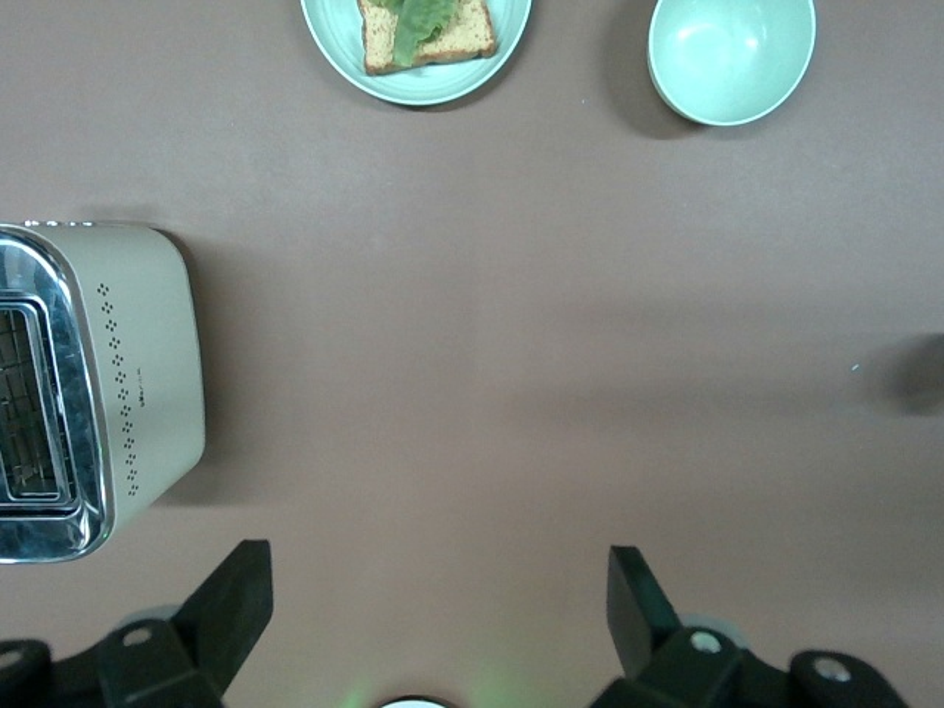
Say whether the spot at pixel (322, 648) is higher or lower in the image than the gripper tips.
lower
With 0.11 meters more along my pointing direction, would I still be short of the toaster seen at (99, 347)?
yes
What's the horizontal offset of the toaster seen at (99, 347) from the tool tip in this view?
left by 26.0 centimeters
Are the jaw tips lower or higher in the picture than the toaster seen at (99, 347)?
lower
